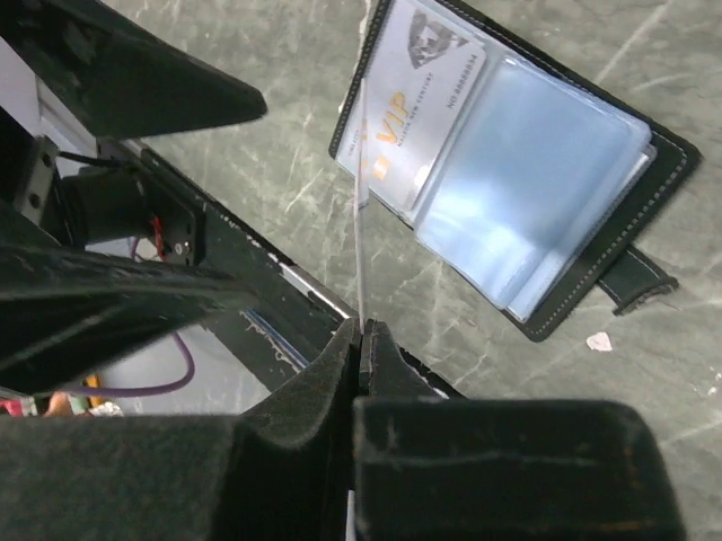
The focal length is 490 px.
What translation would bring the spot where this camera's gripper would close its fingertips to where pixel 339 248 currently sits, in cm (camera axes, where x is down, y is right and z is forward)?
(-3.2, -1.6, 15.9)

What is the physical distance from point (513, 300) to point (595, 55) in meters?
0.105

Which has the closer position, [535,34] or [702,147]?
[702,147]

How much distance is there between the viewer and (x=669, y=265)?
177mm

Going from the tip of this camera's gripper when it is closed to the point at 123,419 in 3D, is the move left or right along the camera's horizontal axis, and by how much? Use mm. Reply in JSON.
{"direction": "left", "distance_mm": 18}

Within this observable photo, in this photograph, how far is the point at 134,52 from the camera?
179mm

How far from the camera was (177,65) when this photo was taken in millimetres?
184

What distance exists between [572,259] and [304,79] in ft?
0.620

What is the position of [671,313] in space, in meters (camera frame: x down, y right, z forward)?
(0.017, 0.119, 0.181)

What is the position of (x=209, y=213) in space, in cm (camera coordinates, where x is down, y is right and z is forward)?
(-4.7, -12.4, 41.0)

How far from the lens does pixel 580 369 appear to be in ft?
0.699

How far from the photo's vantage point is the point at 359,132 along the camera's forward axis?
0.258m

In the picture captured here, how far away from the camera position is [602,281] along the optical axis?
0.196 meters

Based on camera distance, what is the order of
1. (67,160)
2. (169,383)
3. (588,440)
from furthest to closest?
1. (169,383)
2. (67,160)
3. (588,440)

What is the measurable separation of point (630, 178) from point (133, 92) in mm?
191

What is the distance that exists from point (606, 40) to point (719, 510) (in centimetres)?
18.8

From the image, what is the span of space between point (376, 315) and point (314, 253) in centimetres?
6.2

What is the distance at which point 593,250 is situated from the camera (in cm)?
19.2

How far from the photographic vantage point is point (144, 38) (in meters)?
0.178

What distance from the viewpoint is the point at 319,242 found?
32.1 centimetres

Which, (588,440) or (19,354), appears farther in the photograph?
(19,354)

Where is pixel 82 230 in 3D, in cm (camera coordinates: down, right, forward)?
(-3.4, -23.2, 42.0)

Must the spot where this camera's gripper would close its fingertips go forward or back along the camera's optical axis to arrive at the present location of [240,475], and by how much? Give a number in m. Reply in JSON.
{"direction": "back", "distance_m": 0.114}

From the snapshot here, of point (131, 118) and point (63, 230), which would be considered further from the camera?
point (63, 230)

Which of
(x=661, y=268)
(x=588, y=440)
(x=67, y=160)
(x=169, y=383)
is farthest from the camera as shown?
(x=169, y=383)

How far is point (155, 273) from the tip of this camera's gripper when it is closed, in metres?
0.064

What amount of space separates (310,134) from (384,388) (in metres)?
0.239
